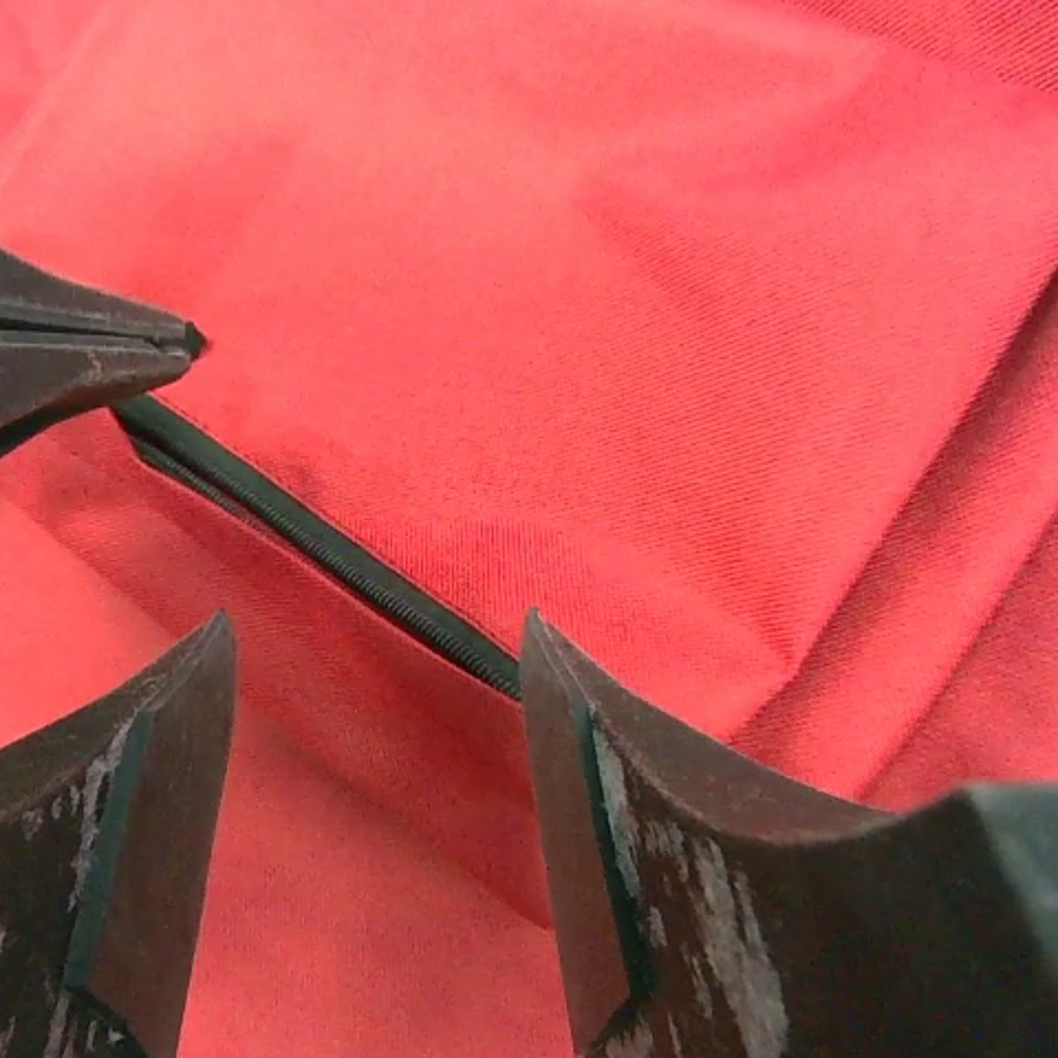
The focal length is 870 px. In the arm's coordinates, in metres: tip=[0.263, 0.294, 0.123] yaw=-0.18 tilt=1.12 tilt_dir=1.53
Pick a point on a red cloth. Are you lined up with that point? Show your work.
Red cloth: at (673, 325)
Going straight down, the gripper lands at: (428, 663)
Error right in the picture: about 0.055 m
Error up in the picture: about 0.068 m
Picture right, in the arm's axes = (cos(yaw), sin(yaw)) = (cos(-0.18), sin(-0.18)) = (0.984, -0.179)
Picture up, in the arm's axes = (-sin(yaw), cos(yaw)) = (0.179, 0.984)
Move = error right * picture right + error up * picture up = 0.055 * (0.984, -0.179) + 0.068 * (0.179, 0.984) = (0.066, 0.057) m
Goal = tip + move = (0.263, 0.294) + (0.066, 0.057) = (0.329, 0.351) m
Length of the move = sqrt(0.066^2 + 0.057^2) = 0.087 m
Lined up (within 0.02 m)? 0.087 >= 0.02, so no
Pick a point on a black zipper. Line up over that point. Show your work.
Black zipper: at (173, 446)
Going straight down, the gripper lands at: (428, 663)
Error right in the picture: about -0.057 m
Error up in the picture: about 0.051 m
Picture right, in the arm's axes = (cos(yaw), sin(yaw)) = (cos(-0.18), sin(-0.18)) = (0.984, -0.179)
Picture up, in the arm's axes = (-sin(yaw), cos(yaw)) = (0.179, 0.984)
Move = error right * picture right + error up * picture up = -0.057 * (0.984, -0.179) + 0.051 * (0.179, 0.984) = (-0.047, 0.060) m
Goal = tip + move = (0.263, 0.294) + (-0.047, 0.060) = (0.216, 0.354) m
Length of the move = sqrt((-0.047)^2 + 0.060^2) = 0.076 m
Already lined up (within 0.02 m)? 0.076 >= 0.02, so no
